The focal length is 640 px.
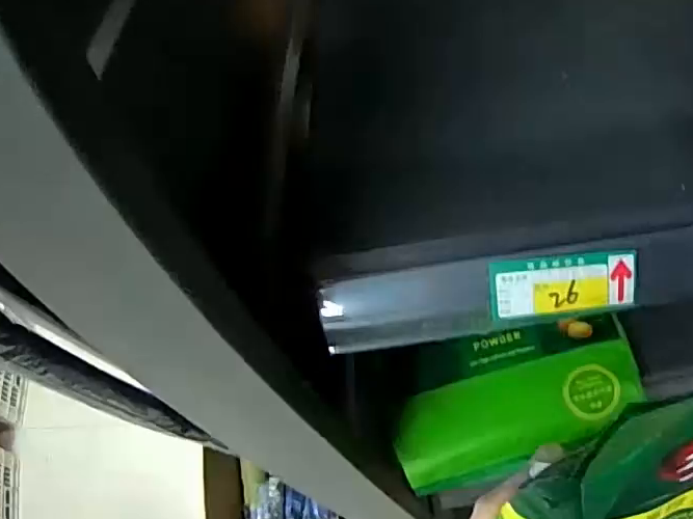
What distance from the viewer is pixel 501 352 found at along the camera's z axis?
578 mm

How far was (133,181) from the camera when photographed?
0.57m

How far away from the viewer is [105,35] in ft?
1.02

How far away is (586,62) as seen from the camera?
0.45 metres

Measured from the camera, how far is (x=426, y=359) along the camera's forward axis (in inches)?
24.03
